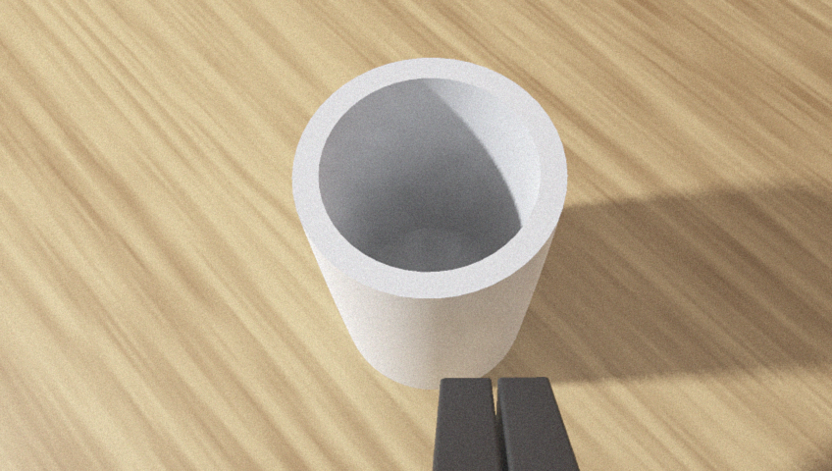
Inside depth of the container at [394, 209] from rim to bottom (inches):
2.6 in
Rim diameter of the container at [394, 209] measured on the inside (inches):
1.6 in
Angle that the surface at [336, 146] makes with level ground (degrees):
90°
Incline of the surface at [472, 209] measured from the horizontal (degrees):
89°
